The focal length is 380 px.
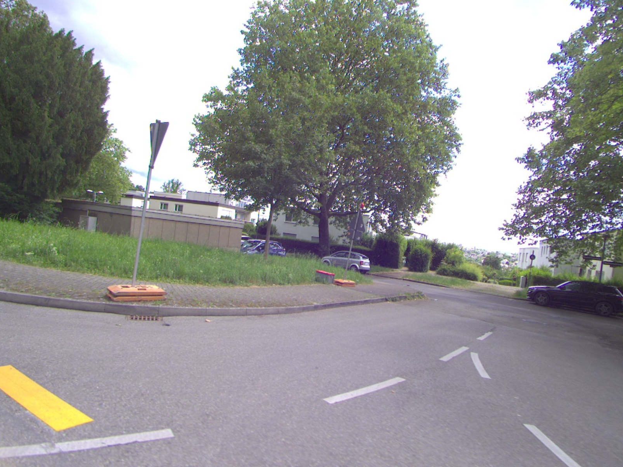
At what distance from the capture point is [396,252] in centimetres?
3609

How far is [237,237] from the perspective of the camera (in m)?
20.5

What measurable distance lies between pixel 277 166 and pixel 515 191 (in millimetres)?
18834

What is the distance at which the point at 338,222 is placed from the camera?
156 feet

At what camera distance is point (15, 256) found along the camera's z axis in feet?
28.9

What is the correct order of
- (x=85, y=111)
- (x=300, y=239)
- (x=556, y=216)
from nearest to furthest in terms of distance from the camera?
(x=85, y=111)
(x=556, y=216)
(x=300, y=239)

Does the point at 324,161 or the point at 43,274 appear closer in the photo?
the point at 43,274

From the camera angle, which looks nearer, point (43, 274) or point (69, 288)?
point (69, 288)

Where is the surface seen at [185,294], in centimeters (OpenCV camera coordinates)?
(-252, 117, 789)

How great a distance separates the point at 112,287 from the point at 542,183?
82.5 ft

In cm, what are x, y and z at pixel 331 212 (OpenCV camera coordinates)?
(222, -218, 4105)

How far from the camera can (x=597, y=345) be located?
9.58 meters

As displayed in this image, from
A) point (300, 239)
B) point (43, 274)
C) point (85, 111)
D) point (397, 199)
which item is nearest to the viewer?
point (43, 274)

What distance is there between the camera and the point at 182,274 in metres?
9.34

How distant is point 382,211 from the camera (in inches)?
1358

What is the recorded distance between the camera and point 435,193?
33.3 metres

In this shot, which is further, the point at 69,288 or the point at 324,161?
the point at 324,161

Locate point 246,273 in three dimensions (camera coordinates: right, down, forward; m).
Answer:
(-1.78, 1.06, 10.75)

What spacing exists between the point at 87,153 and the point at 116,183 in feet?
175

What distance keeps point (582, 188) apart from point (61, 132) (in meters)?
23.9

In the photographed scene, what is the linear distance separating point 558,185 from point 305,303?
24902mm

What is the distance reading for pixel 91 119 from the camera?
57.4 feet

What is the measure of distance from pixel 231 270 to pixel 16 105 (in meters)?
11.3
